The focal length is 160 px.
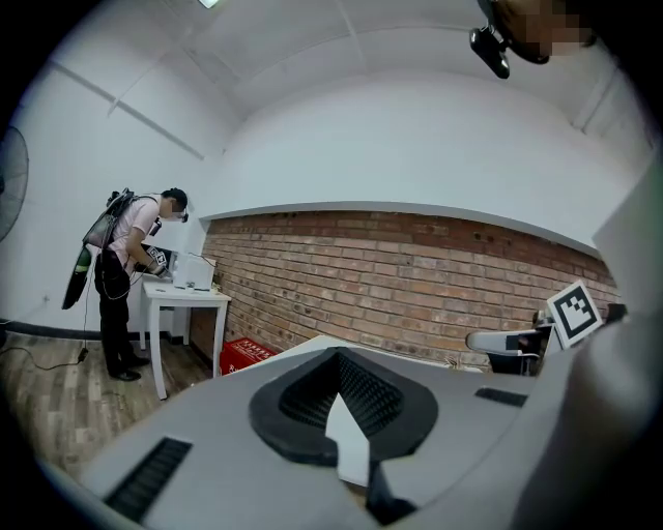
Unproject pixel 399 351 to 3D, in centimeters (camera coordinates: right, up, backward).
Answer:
(30.4, -39.2, -63.9)

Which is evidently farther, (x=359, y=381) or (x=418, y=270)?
(x=418, y=270)

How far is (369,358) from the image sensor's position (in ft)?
0.303

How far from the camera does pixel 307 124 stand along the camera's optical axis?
38.54 inches

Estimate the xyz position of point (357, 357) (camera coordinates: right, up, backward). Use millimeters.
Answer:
(16, -60, -94)

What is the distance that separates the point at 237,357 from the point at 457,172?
1465mm

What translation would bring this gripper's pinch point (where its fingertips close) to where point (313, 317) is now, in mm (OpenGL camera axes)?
(-118, -223, -713)

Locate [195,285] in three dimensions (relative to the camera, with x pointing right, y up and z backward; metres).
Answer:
(-1.014, -0.136, -0.923)

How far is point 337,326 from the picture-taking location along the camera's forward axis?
2.517ft

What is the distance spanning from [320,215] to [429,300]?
0.756m

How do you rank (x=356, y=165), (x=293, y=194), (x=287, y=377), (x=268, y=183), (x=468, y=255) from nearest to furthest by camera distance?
(x=287, y=377) < (x=468, y=255) < (x=356, y=165) < (x=293, y=194) < (x=268, y=183)

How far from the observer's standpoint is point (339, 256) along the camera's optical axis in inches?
32.97

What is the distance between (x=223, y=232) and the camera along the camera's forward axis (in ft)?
4.324

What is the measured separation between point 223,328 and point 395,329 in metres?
1.226

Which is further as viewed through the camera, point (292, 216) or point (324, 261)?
point (292, 216)

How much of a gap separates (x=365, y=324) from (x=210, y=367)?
1.492 m

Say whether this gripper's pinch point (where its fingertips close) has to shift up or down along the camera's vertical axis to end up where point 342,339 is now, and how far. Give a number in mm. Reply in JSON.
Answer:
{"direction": "down", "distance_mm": 312}

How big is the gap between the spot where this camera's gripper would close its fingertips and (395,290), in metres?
0.658

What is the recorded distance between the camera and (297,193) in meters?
0.848

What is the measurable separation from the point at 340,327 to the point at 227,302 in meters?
0.906

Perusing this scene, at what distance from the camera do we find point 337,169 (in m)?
0.779

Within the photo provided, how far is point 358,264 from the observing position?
79.0 cm

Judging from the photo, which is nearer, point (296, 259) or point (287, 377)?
point (287, 377)

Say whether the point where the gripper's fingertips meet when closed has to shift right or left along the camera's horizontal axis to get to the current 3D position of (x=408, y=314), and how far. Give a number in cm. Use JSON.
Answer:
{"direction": "right", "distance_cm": 33.6}

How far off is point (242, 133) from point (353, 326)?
2.410 meters

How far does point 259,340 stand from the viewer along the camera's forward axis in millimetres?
924

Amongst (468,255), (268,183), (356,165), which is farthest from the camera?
(268,183)
